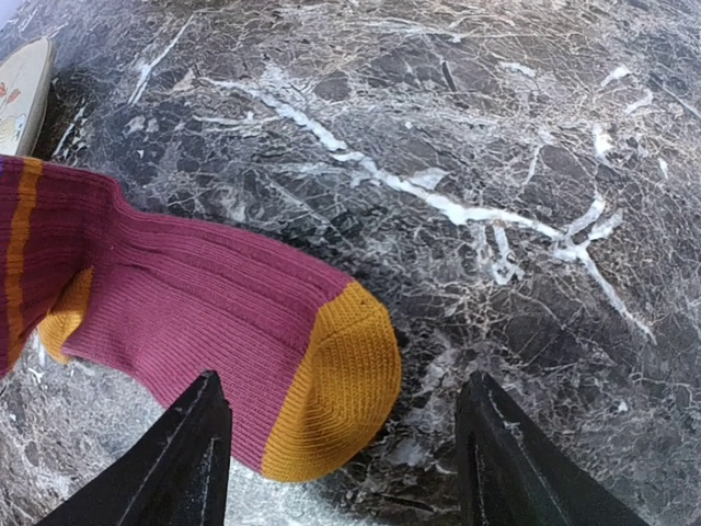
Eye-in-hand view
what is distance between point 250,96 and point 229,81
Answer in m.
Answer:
That's roughly 0.018 metres.
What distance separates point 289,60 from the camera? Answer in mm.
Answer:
Somewhere near 158 millimetres.
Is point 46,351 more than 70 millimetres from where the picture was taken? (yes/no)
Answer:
yes
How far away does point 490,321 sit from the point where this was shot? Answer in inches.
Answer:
Depth: 4.6 inches.
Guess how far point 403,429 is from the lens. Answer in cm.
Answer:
Roughly 11.5 centimetres from the viewpoint.
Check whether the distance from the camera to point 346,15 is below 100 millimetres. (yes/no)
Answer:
no
